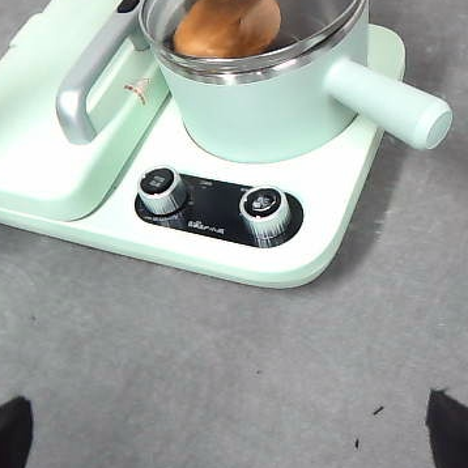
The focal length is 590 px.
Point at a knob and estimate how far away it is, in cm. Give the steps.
Pixel: (162, 192)
Endpoints: (150, 170), (174, 212)
Size in pixels = sqrt((174 - 150)**2 + (212 - 170)**2) = 48 px
Actual size ~ 3.6 cm
Distance = focal length * actual size / size in pixels = 590 * 3.6 / 48 = 44.2 cm
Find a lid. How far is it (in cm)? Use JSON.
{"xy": [3, 153], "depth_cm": 47.0}
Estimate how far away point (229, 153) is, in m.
0.447
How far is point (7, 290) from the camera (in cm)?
51.2
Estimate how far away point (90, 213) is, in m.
0.458
